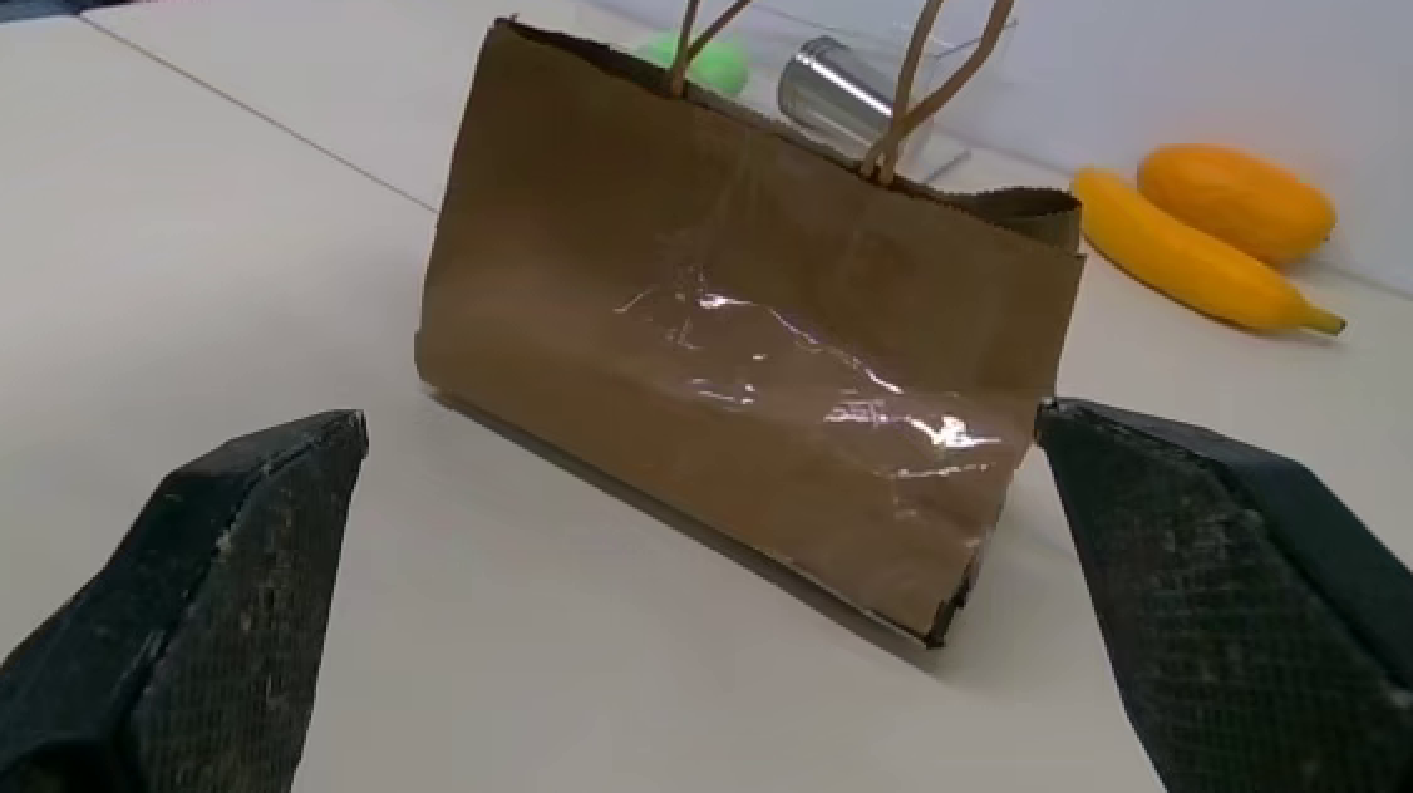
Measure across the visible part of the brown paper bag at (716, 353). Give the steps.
Real span ~ 12.8 cm
Endpoints: (661, 499), (799, 135)
Span in the image = sqrt((799 - 661)**2 + (499 - 135)**2) = 389 px
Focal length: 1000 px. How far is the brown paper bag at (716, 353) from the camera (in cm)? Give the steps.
Distance = focal length * real span / span in the image = 1000 * 12.8 / 389 = 32.9 cm
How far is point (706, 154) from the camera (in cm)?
31.4
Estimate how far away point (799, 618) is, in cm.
32.5
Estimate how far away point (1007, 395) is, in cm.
29.3
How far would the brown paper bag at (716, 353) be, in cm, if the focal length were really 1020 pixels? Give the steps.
Distance = focal length * real span / span in the image = 1020 * 12.8 / 389 = 33.6 cm
